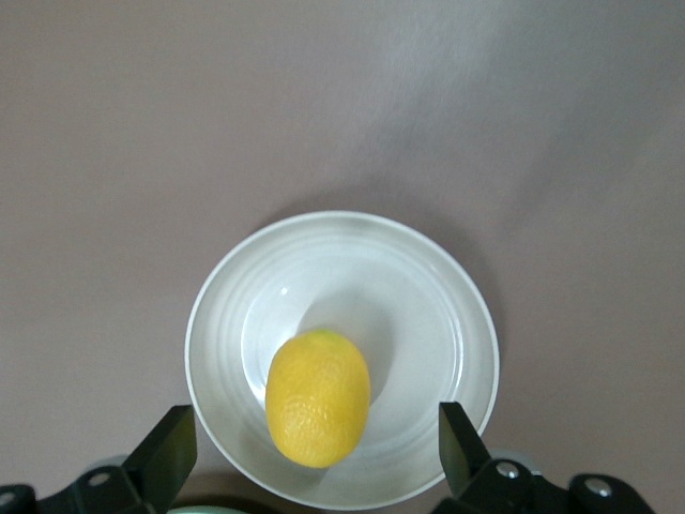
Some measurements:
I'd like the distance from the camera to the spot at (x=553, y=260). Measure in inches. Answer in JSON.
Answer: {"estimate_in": 10.4}
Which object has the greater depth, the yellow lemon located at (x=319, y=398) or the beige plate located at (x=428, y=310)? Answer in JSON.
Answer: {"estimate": "beige plate"}
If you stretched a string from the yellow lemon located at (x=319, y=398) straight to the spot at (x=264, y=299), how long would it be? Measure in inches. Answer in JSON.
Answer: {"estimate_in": 3.1}
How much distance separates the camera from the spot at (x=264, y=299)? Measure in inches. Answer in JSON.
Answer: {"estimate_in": 10.9}
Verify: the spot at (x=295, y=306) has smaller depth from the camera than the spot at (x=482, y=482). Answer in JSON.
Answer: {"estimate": false}
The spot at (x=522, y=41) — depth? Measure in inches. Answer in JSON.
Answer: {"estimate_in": 9.7}
